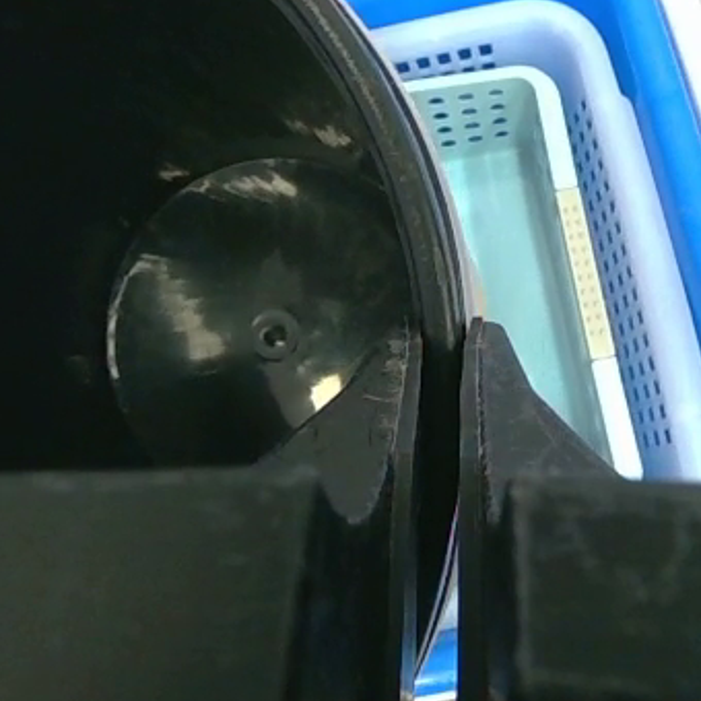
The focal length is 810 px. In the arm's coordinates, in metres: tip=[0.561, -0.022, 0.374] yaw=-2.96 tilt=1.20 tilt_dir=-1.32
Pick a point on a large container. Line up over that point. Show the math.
Large container: at (36, 118)
Spot straight below the gripper: (433, 336)
Error right in the image ≈ -0.113 m
Error up in the image ≈ 0.065 m
Image right, in the arm's axes = (cos(yaw), sin(yaw)) = (cos(-2.96), sin(-2.96)) = (-0.984, -0.181)
Image up, in the arm's axes = (-sin(yaw), cos(yaw)) = (0.181, -0.984)
Move = error right · image right + error up · image up = -0.113 · (-0.984, -0.181) + 0.065 · (0.181, -0.984) = (0.123, -0.044) m
Target = tip + move = (0.561, -0.022) + (0.123, -0.044) = (0.684, -0.066) m
Length of the move = √(0.123² + (-0.044)²) = 0.131 m
Lined up to begin with (within 0.02 m)? 0.131 ≥ 0.02, so no
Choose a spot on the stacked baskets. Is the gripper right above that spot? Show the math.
Stacked baskets: at (673, 159)
Spot straight below the gripper: (433, 336)
Error right in the image ≈ 0.070 m
Error up in the image ≈ 0.111 m
Image right, in the arm's axes = (cos(yaw), sin(yaw)) = (cos(-2.96), sin(-2.96)) = (-0.984, -0.181)
Image up, in the arm's axes = (-sin(yaw), cos(yaw)) = (0.181, -0.984)
Move = error right · image right + error up · image up = 0.070 · (-0.984, -0.181) + 0.111 · (0.181, -0.984) = (-0.049, -0.122) m
Target = tip + move = (0.561, -0.022) + (-0.049, -0.122) = (0.512, -0.144) m
Length of the move = √((-0.049)² + (-0.122)²) = 0.131 m
Lined up (within 0.02 m)? 0.131 ≥ 0.02, so no
